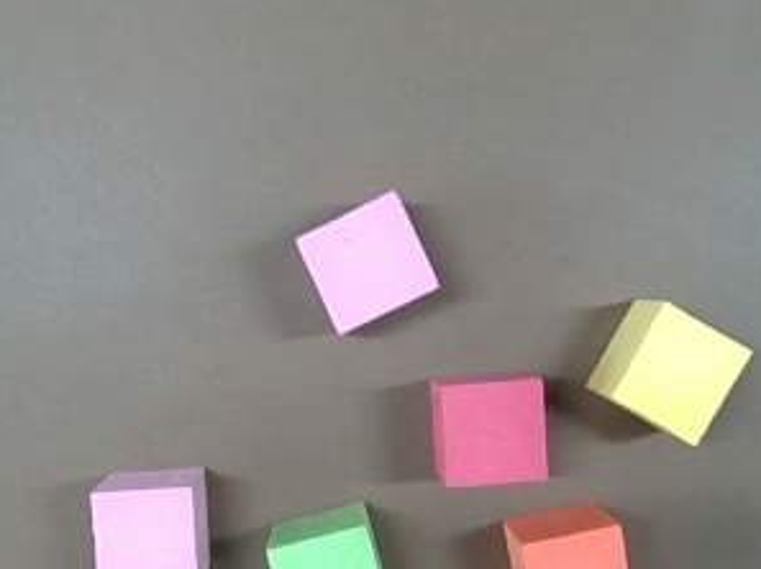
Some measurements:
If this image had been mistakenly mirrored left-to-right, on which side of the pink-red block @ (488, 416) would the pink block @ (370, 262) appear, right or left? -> right
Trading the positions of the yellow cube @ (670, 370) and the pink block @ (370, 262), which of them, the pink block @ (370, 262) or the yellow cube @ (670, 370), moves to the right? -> the pink block
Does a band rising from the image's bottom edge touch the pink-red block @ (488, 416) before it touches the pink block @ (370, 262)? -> yes
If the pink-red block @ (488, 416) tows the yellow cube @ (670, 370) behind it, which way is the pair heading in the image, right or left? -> left
